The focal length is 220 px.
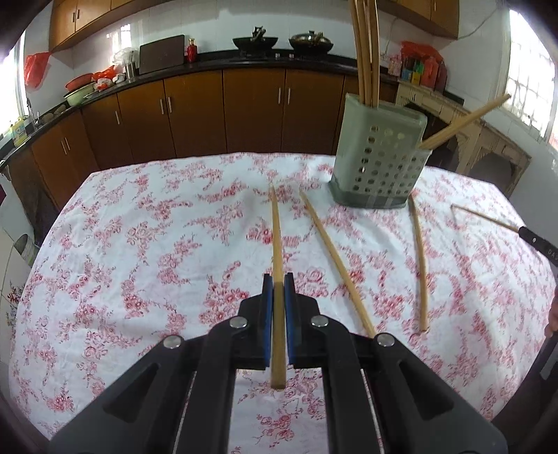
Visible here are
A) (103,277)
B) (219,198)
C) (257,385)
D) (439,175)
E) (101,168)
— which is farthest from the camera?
(101,168)

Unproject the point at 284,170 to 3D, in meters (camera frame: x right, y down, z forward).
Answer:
(0.011, -0.094, 0.344)

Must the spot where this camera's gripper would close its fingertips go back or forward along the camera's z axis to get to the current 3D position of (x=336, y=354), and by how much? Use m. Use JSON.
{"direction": "back", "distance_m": 0.073}

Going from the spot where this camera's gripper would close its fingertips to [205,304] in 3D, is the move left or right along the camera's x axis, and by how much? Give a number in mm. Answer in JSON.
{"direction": "left", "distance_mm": 67}

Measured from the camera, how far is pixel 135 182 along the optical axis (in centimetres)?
31.1

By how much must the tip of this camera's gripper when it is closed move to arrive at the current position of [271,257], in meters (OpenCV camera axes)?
(-0.007, -0.004, 0.095)

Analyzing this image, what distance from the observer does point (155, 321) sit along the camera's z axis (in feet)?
0.54

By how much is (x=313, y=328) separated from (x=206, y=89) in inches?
54.58

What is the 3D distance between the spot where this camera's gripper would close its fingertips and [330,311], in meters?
0.09

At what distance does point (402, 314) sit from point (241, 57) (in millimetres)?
1703

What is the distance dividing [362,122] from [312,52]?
1.43 meters

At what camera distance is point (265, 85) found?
1.09 m

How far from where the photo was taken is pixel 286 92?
1.13 m

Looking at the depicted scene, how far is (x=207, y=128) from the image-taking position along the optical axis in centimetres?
124.7

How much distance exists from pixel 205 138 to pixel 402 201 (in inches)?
52.93

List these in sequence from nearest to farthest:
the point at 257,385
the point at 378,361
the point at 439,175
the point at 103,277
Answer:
the point at 378,361 < the point at 257,385 < the point at 103,277 < the point at 439,175

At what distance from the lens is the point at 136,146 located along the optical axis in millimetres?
1230

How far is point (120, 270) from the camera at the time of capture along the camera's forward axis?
0.638 ft

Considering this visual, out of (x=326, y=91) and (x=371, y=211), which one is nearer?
(x=371, y=211)

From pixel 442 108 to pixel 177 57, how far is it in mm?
1861

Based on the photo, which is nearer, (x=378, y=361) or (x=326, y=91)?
(x=378, y=361)

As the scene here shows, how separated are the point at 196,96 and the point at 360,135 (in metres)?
1.26

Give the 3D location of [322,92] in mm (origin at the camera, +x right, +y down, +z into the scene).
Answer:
(282, -855, 1143)

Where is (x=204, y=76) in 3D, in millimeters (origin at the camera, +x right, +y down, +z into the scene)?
(-436, -901, 987)

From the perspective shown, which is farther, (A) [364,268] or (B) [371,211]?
(B) [371,211]

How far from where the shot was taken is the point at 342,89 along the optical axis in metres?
1.12

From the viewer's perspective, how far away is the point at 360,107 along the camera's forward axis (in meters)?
0.19
